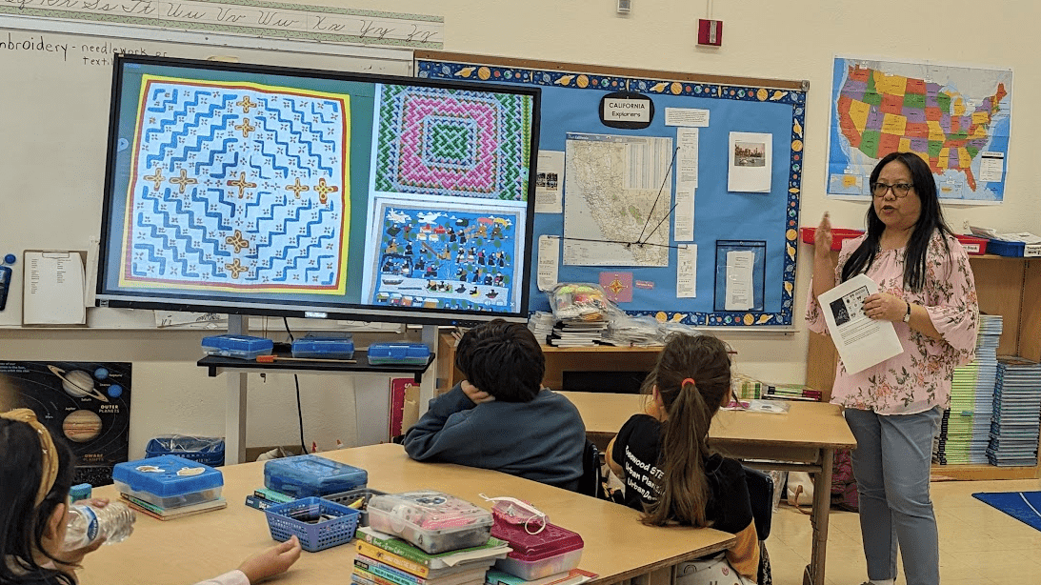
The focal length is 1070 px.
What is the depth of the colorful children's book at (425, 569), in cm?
175.4
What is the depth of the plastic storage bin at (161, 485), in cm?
217.8
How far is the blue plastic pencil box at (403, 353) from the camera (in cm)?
350.4
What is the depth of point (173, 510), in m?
2.160
